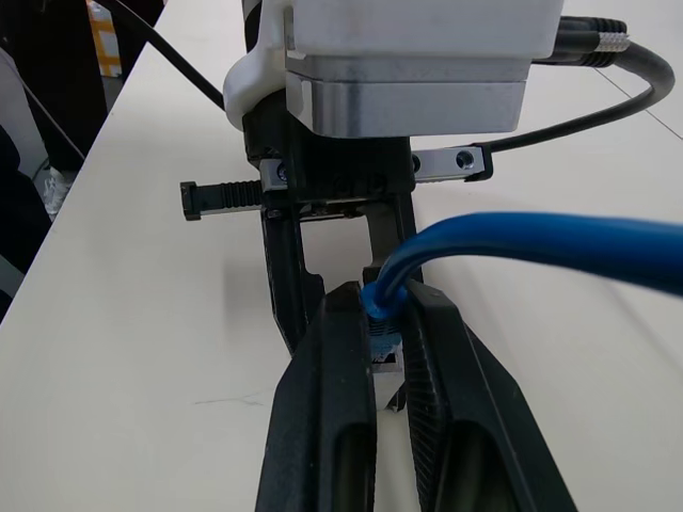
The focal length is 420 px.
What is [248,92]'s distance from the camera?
116mm

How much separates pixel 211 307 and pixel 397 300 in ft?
0.42

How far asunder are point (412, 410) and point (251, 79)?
0.301 ft

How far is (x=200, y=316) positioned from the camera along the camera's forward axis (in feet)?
0.61

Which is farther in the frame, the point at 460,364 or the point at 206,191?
the point at 206,191

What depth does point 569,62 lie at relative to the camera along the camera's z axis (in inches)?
3.94

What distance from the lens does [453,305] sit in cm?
7.9

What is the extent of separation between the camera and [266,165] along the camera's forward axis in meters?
0.12

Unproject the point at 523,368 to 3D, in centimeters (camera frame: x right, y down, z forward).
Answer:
(8.4, 5.0, 18.9)

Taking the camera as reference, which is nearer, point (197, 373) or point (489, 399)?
point (489, 399)

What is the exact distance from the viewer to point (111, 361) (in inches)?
6.66

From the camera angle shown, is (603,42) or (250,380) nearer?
(603,42)

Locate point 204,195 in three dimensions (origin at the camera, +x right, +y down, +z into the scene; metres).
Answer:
(-0.044, -0.021, 0.142)

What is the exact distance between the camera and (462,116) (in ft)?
0.27

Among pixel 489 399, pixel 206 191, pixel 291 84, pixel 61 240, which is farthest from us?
pixel 61 240

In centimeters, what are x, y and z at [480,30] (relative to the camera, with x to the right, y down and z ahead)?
(2.5, -4.0, 7.3)

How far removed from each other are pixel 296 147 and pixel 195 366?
4.12 inches

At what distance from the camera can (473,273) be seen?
0.22 m

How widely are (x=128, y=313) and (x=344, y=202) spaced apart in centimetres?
11.5

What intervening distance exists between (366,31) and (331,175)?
0.05 metres

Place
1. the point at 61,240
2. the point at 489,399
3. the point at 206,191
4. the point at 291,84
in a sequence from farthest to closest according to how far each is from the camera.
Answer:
1. the point at 61,240
2. the point at 206,191
3. the point at 291,84
4. the point at 489,399

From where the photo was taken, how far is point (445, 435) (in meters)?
0.06

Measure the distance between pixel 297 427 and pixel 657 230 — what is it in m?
0.05
